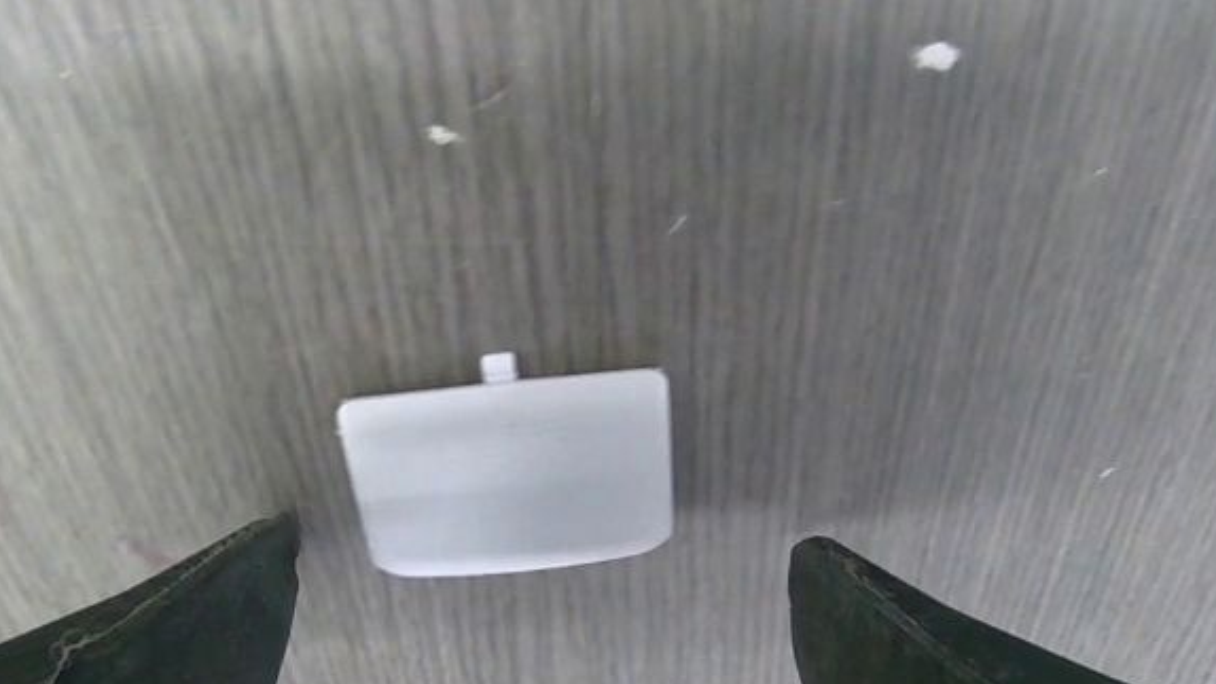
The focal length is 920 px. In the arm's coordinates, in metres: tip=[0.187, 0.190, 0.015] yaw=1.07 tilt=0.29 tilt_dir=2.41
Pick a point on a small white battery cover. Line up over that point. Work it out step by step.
Small white battery cover: pixel (507, 471)
Spot straight below the gripper: (535, 528)
Error right in the picture ~ -0.005 m
Error up in the picture ~ 0.012 m
Picture right, in the arm's axes = (cos(yaw), sin(yaw)) = (cos(1.07), sin(1.07)) = (0.480, 0.877)
Picture up, in the arm's axes = (-sin(yaw), cos(yaw)) = (-0.877, 0.480)
Move = error right * picture right + error up * picture up = -0.005 * (0.480, 0.877) + 0.012 * (-0.877, 0.480) = (-0.013, 0.001) m
New position = tip + move = (0.187, 0.190) + (-0.013, 0.001) = (0.174, 0.191) m
Length of the move = sqrt((-0.013)**2 + 0.001**2) = 0.013 m
Lined up before the move (within 0.02 m)? 0.013 < 0.02, so yes
